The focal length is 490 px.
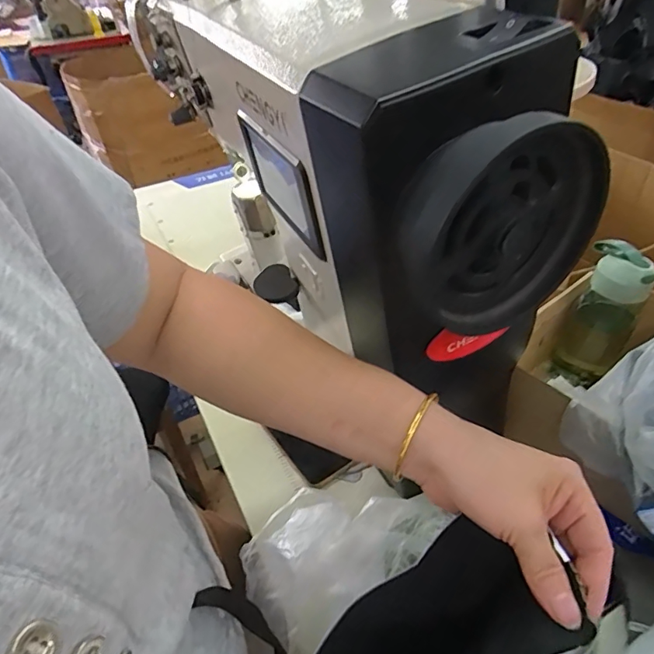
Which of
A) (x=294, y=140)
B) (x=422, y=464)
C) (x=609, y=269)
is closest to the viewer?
(x=422, y=464)

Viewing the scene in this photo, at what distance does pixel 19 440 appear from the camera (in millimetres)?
134

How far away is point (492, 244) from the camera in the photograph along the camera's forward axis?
0.25 m

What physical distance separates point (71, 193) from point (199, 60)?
0.32m

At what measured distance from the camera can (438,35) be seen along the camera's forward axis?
0.36m

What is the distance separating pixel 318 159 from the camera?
293mm

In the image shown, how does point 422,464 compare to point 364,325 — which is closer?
point 422,464

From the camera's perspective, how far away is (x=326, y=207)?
0.32m

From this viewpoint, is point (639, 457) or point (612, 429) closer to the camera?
point (639, 457)

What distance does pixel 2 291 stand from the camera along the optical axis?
0.15 metres

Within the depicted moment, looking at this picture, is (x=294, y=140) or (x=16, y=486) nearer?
(x=16, y=486)

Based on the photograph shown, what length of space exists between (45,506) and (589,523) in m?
0.27

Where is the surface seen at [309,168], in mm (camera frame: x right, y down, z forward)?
(-11, -99, 313)

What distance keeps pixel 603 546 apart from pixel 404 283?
184 millimetres

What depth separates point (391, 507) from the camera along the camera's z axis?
1.560 feet

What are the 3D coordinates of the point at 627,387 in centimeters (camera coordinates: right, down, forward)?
(27.2, 5.5, 44.0)

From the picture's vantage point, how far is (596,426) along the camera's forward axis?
0.46 meters

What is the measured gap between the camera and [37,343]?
152mm

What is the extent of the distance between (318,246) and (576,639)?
0.29 metres

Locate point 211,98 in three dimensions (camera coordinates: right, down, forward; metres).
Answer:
(-0.118, -0.235, 0.516)

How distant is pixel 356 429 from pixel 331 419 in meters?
0.02

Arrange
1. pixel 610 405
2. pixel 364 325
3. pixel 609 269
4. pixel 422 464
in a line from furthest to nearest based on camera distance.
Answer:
pixel 609 269 → pixel 610 405 → pixel 364 325 → pixel 422 464

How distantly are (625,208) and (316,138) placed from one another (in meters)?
1.41
